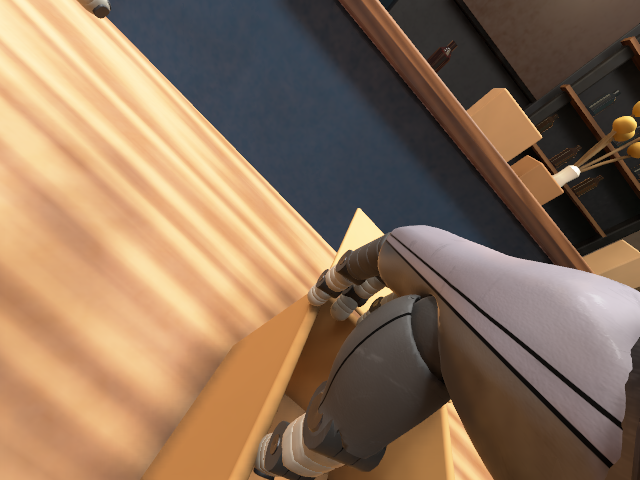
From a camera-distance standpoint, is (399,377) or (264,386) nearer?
(399,377)

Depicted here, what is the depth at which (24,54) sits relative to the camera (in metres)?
0.321

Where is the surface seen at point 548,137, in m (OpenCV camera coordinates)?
(1.838, -0.825, 2.289)

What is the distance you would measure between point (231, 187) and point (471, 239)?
140.9 cm

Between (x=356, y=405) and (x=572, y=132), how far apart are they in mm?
3054

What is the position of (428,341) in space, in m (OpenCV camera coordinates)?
(0.026, 0.025, 0.069)

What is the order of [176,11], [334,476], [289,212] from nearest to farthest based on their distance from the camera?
[334,476] → [289,212] → [176,11]

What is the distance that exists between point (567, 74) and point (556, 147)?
1.714 feet

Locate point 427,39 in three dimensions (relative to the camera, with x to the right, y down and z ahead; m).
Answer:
(0.859, -1.602, 2.273)

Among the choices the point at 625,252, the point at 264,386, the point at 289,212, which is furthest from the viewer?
the point at 625,252

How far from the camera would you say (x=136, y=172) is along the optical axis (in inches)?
13.21

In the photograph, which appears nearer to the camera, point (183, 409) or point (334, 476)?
point (183, 409)

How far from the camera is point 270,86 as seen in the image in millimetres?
1423

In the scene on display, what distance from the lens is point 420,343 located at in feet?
0.232

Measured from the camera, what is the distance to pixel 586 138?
2226 millimetres

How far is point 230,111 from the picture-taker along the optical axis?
60.55 inches

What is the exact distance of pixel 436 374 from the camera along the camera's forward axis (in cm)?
7.0

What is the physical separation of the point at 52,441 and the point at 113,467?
0.041 metres

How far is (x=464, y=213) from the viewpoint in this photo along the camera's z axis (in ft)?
4.739

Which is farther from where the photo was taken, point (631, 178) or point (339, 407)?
point (631, 178)

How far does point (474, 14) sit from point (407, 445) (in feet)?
9.205

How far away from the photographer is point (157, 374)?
236 mm

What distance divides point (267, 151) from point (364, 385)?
162.8cm
